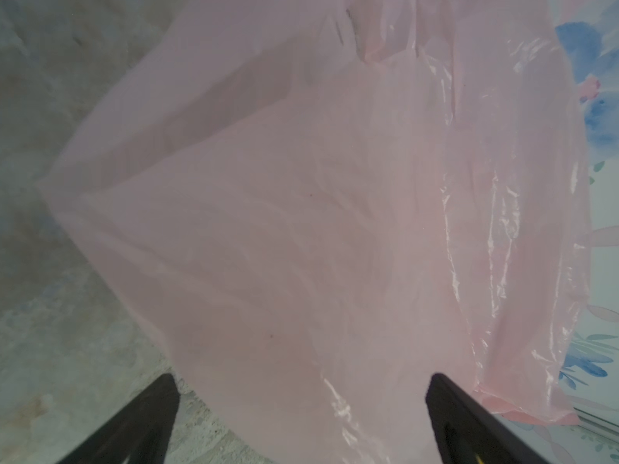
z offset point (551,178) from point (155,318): 4.4 centimeters
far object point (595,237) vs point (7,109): point (595,237)
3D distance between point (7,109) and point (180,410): 15.1 centimeters
